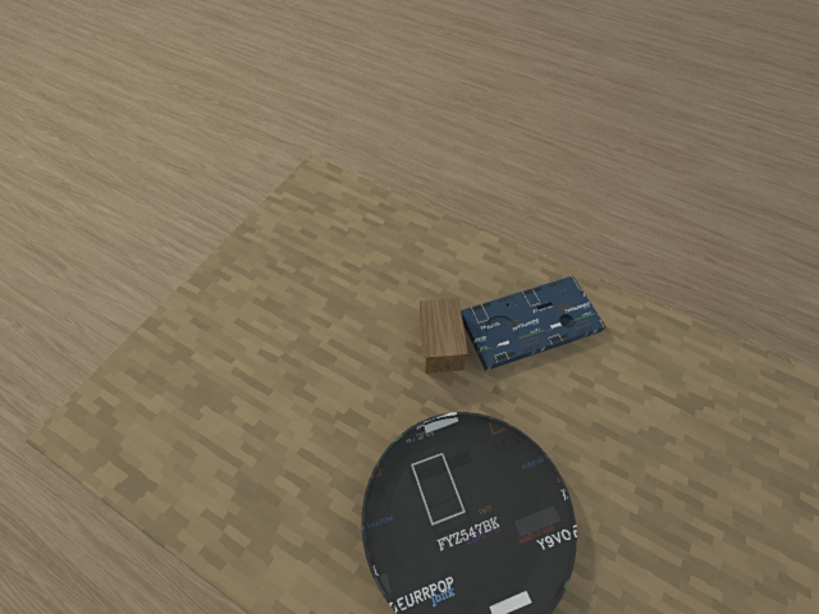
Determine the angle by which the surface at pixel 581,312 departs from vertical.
90°
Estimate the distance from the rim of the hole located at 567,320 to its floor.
9 millimeters
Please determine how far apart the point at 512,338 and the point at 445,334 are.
89 millimeters
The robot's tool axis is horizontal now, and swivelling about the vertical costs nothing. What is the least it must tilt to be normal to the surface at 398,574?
68°
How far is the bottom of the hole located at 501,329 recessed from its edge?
3 millimeters
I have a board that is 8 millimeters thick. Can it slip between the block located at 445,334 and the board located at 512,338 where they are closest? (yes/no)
No
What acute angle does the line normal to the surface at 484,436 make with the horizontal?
67°
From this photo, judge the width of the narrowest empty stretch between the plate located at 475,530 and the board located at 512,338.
58 millimeters
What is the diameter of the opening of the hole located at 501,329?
39 millimeters
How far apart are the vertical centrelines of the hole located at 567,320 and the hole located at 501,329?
81 millimeters
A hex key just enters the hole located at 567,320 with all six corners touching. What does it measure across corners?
19 millimeters
